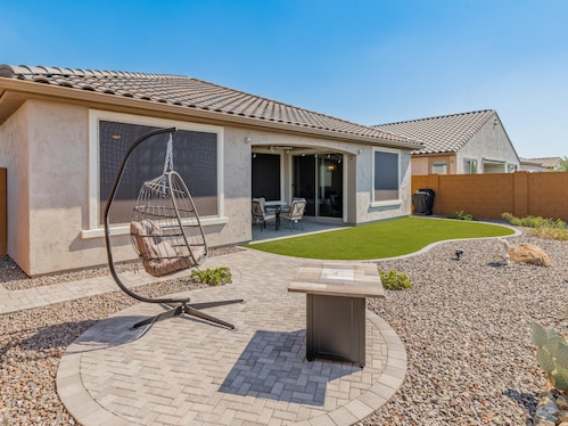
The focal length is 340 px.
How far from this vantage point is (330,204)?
49.3 ft

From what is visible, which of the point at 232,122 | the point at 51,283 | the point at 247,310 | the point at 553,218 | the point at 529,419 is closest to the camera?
the point at 529,419

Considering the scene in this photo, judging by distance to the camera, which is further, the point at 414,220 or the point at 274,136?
the point at 414,220

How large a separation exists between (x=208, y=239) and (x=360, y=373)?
20.4ft

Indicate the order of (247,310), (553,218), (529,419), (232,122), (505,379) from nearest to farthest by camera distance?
(529,419), (505,379), (247,310), (232,122), (553,218)

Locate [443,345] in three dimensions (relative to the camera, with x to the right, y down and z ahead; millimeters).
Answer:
(1750, 1463, 3851)

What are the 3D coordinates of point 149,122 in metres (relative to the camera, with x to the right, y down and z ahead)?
(-2.99, -2.01, 7.47)

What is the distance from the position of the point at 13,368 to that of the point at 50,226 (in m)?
3.67

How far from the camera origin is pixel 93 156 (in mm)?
6594

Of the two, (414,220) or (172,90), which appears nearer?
(172,90)

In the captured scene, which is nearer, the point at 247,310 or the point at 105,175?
the point at 247,310

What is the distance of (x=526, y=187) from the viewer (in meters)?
15.7

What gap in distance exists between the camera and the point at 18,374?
3143mm

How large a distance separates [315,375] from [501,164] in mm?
29831

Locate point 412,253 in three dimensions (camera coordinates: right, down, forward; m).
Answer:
(3.18, 1.00, 8.64)

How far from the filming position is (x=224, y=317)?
4.57 metres

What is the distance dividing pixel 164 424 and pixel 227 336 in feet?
5.02

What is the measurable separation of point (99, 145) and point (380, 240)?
7.94m

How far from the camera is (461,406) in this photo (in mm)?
2782

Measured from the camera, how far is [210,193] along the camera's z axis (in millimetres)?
8722

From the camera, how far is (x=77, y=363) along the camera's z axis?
131 inches

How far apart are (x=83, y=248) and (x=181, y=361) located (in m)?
4.44

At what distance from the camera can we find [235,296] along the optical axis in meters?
5.45
